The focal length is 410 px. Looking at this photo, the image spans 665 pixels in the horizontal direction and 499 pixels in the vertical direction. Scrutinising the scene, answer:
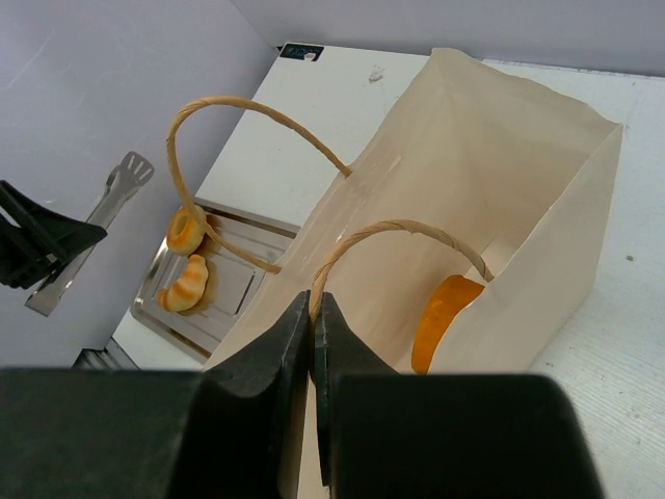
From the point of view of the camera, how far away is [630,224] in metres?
0.437

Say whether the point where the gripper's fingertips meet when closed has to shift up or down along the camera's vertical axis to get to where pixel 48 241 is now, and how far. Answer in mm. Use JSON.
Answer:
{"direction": "up", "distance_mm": 31}

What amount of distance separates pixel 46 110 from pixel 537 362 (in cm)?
77.2

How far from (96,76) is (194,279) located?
36.8cm

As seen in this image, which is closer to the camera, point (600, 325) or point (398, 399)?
point (398, 399)

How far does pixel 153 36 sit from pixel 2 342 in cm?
58.8

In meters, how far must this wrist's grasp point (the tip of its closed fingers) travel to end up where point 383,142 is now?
0.149

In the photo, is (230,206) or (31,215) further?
(230,206)

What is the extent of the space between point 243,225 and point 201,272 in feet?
0.366

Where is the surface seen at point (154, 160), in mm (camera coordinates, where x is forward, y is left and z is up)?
(778, 343, 183)

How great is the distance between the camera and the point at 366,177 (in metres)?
0.262

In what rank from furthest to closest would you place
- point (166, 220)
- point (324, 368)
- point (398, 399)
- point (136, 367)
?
1. point (166, 220)
2. point (136, 367)
3. point (324, 368)
4. point (398, 399)

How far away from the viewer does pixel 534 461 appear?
31 mm

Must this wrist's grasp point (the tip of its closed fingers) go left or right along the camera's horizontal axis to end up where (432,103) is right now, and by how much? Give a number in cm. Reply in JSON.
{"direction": "right", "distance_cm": 7.4}

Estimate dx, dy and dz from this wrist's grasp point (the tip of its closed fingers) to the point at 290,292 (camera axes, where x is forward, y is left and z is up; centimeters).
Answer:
(10.4, 2.0, -0.6)

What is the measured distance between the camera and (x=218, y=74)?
2.677ft

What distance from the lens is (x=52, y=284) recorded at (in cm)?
43.4

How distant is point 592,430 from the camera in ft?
1.295

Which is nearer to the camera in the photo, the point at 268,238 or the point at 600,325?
the point at 600,325

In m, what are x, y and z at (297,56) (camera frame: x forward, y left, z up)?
(0.807, 0.070, 0.397)

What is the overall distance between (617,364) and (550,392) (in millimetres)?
465

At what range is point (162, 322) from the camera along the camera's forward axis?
74.3cm

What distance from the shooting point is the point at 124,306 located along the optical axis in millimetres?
835

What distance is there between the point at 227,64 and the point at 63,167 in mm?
368

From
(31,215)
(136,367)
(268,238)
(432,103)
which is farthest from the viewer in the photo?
(136,367)

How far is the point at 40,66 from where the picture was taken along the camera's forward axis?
0.602m

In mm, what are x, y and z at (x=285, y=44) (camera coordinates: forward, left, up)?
(845, 100, 442)
